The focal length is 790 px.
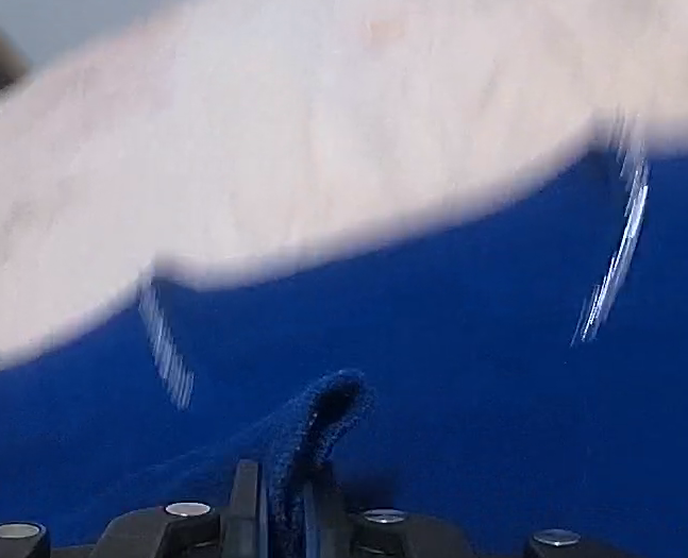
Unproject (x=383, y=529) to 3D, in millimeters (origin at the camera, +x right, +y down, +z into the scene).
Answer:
(5, 32, 99)

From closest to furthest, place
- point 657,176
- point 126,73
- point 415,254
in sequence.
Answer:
point 657,176, point 415,254, point 126,73

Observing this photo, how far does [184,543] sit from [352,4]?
1.244ft

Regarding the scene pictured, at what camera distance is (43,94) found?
2.000 feet

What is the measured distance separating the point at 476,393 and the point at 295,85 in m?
0.23

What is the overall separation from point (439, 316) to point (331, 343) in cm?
3.6

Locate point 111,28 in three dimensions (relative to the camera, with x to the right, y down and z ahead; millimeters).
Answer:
(-416, -457, 1342)

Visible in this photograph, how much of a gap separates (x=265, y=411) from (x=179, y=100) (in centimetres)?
26.6

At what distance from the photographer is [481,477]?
0.615 ft

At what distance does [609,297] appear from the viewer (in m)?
0.20

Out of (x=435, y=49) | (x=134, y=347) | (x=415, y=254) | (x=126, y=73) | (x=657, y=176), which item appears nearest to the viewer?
(x=657, y=176)

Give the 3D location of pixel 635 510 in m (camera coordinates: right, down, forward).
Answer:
(0.065, 0.051, 0.163)

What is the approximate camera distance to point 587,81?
276mm

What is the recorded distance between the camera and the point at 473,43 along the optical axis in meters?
0.33

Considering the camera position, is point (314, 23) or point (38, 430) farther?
point (314, 23)

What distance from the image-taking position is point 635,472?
169mm

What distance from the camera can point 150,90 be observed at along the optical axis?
48.5 cm

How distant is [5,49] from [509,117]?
1.09 metres

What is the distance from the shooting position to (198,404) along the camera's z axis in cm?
25.6

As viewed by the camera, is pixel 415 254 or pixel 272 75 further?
pixel 272 75

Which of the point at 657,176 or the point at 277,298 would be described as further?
the point at 277,298

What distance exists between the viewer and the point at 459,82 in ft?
1.04

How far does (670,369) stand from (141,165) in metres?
0.31
